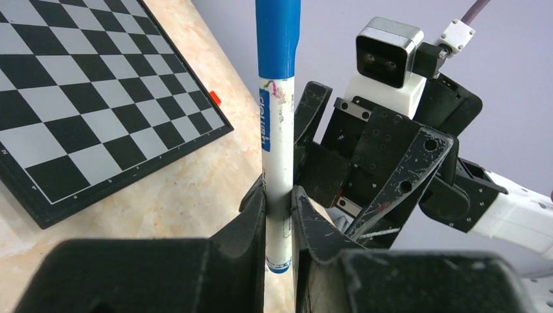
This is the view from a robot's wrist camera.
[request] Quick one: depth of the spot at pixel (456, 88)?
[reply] 25.3 centimeters
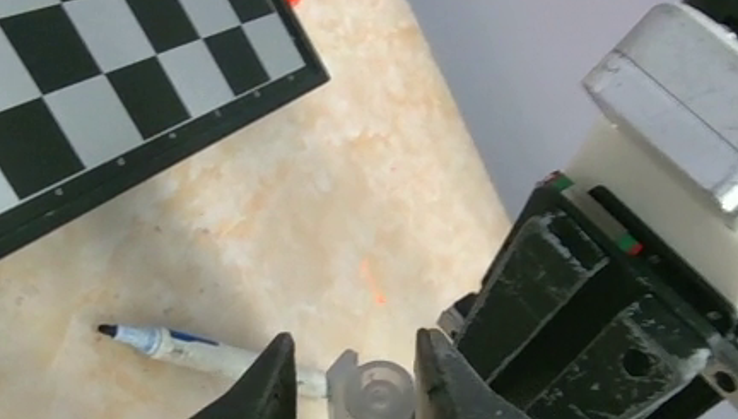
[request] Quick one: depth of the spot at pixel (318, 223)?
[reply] 45.5 centimeters
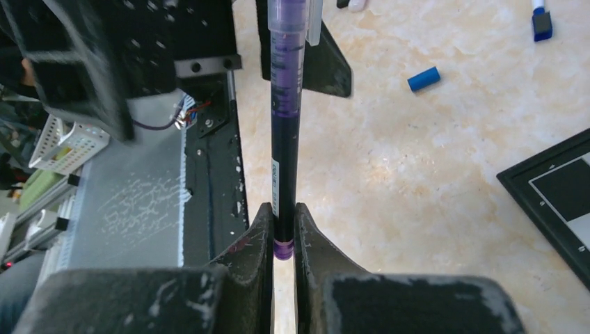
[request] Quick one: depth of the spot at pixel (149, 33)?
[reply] 14.8 centimeters
